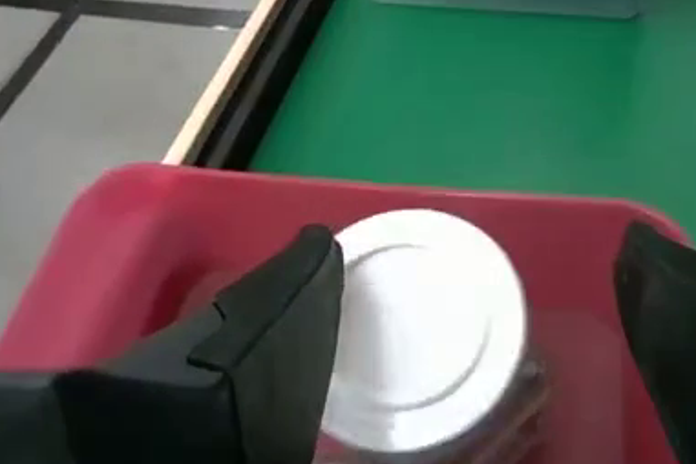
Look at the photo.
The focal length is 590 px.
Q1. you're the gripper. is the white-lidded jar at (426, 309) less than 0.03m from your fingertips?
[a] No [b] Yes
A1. b

